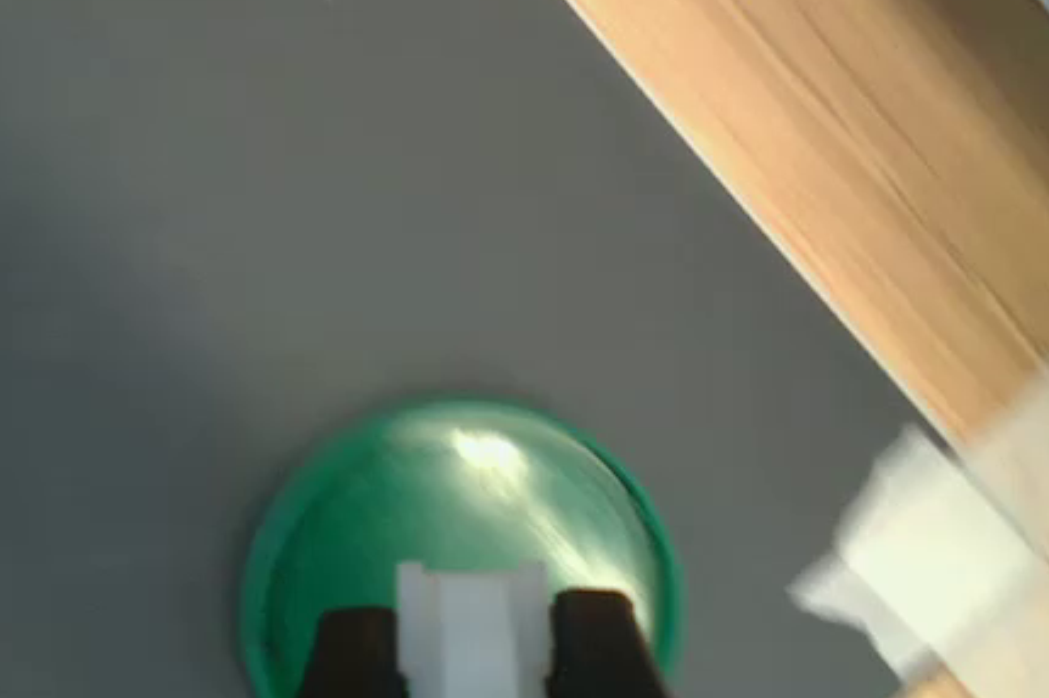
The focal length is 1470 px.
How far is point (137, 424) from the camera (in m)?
0.289
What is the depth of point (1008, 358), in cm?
31.6
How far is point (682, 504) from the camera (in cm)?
30.7
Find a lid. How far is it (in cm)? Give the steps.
Pixel: (356, 541)
Edges: (245, 586), (654, 509)
Span in the image = √((654 - 245)² + (586 - 509)²) = 416 px
Physical span ≈ 8.4 cm
Distance = focal length × physical span / span in the image = 1470 × 8.4 / 416 = 29.7 cm
